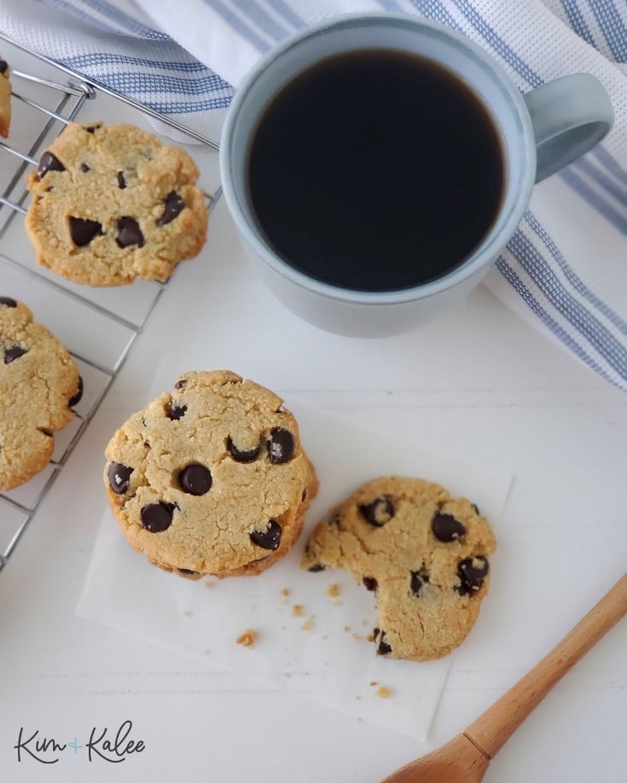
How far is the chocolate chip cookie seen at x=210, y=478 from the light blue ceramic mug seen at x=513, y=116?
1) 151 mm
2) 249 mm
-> 1
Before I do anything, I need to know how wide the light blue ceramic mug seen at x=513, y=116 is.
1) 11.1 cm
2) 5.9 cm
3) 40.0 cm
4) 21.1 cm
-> 1
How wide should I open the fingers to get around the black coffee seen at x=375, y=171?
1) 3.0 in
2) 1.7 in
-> 1
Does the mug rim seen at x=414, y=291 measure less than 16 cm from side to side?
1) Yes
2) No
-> 1
